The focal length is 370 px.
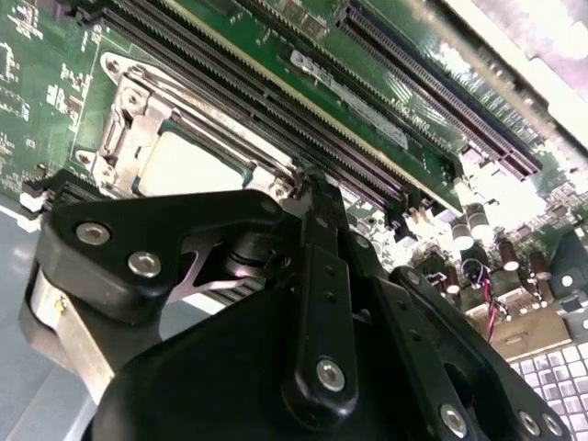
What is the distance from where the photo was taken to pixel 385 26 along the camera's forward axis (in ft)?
0.358

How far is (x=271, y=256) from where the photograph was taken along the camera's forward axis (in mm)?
115

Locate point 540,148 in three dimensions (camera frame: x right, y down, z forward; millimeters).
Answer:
(92, -26, 134)

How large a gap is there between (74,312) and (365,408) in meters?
0.059

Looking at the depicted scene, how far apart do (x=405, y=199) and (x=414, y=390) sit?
0.313 feet

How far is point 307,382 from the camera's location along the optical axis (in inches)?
2.41

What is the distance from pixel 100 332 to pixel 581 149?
0.163m

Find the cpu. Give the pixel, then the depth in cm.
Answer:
[194,165], 15.7 cm

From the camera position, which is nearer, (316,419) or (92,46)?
(316,419)

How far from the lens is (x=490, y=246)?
0.559 feet

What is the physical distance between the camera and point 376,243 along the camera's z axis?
0.178 m

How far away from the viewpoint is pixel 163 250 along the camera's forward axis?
0.080 metres

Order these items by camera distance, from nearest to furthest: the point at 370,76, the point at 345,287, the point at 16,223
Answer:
the point at 345,287
the point at 370,76
the point at 16,223

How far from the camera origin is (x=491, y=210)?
0.157m

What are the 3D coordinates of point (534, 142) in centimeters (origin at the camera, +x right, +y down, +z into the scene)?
(8.9, -2.8, 13.3)

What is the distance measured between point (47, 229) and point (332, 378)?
0.061m

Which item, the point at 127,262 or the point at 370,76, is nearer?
the point at 127,262

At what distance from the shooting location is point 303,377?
0.062 m
